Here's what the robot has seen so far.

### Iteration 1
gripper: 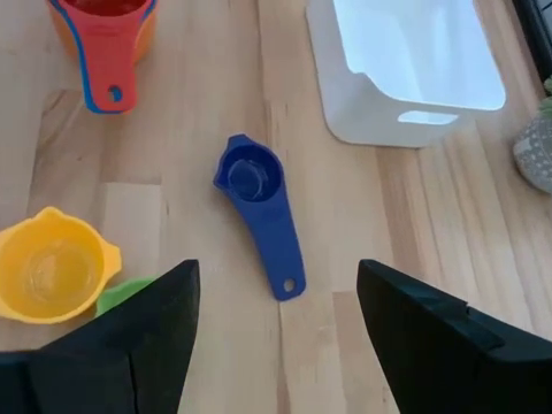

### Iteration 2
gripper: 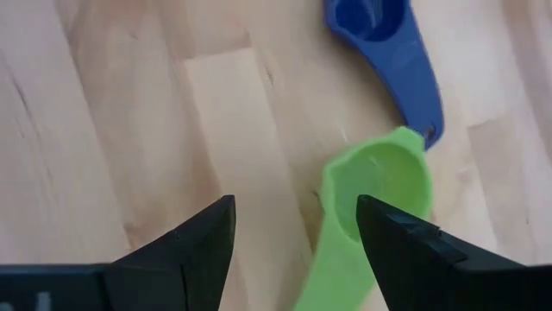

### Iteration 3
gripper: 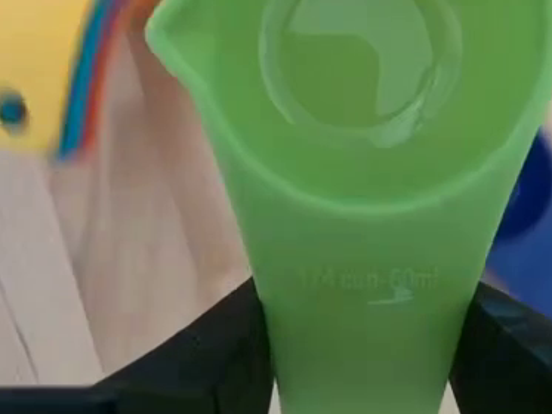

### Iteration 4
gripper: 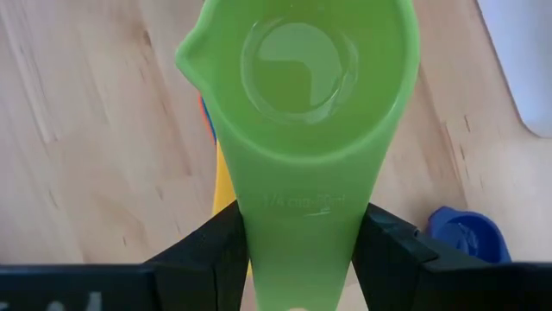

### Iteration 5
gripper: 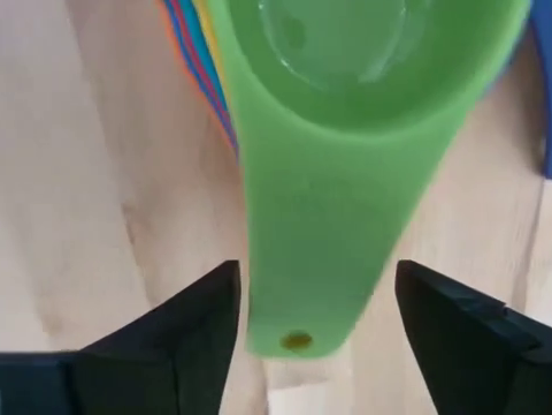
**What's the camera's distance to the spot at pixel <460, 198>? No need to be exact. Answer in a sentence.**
It's about 167 millimetres away.

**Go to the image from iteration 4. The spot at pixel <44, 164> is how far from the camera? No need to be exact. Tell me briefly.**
201 millimetres or so.

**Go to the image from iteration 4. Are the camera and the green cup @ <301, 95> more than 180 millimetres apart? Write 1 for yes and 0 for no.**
0

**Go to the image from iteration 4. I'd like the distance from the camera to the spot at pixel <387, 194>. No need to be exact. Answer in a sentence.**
The camera is 211 millimetres from the spot at pixel <387, 194>.

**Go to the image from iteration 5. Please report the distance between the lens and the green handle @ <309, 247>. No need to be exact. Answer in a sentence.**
That's 95 millimetres.

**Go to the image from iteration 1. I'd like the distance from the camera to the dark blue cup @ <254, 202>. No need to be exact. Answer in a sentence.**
Its depth is about 297 millimetres.

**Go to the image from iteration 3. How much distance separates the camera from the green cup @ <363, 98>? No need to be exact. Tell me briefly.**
Somewhere near 95 millimetres.

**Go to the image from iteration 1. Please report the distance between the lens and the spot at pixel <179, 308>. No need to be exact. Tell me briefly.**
80 millimetres, roughly.

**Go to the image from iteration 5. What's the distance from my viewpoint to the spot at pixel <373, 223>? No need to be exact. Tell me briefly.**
Looks like 91 millimetres.

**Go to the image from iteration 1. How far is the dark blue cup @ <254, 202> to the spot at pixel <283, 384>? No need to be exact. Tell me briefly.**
Close to 140 millimetres.

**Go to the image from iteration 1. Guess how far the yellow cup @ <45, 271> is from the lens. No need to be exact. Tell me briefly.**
239 millimetres or so.

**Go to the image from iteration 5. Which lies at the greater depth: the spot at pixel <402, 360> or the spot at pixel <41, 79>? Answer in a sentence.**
It would be the spot at pixel <402, 360>.

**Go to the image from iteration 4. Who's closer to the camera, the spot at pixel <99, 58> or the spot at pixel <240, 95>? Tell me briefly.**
The spot at pixel <240, 95>, by the look of it.

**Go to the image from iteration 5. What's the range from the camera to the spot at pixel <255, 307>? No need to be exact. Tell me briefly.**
112 millimetres.

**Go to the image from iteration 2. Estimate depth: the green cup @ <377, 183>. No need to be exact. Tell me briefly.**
169 millimetres from the camera.

